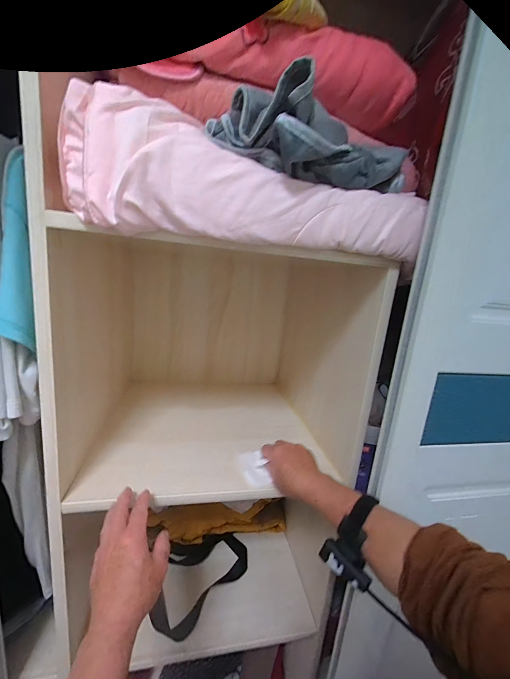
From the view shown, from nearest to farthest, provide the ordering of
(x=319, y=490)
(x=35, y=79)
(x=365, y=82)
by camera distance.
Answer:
(x=35, y=79) < (x=319, y=490) < (x=365, y=82)

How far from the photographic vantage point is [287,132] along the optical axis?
0.32 meters

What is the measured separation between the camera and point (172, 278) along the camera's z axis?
854mm

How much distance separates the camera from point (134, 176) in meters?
0.32

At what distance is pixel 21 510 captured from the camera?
0.47m

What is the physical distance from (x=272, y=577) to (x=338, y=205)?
0.84m

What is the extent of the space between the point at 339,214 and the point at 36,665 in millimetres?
933

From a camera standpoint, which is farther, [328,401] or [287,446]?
[328,401]

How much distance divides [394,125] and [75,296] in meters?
0.85

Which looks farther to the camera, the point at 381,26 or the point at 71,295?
the point at 381,26

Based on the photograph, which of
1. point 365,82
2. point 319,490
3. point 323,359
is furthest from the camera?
point 323,359

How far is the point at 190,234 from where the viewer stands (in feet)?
1.24

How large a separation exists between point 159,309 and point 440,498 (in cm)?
80.3

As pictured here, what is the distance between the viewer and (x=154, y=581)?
0.34 m

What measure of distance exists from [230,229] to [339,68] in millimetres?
400

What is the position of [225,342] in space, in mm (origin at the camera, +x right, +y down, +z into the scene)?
(-96, 11, 944)

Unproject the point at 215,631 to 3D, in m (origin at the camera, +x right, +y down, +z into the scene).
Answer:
(-0.082, 0.608, 0.595)

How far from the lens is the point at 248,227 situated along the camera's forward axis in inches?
14.60

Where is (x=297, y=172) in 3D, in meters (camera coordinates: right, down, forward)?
(0.055, -0.215, 0.367)

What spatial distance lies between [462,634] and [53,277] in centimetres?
58.0

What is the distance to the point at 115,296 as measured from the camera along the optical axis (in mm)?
651

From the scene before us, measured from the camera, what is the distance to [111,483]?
50.5cm

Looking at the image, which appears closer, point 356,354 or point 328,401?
point 356,354
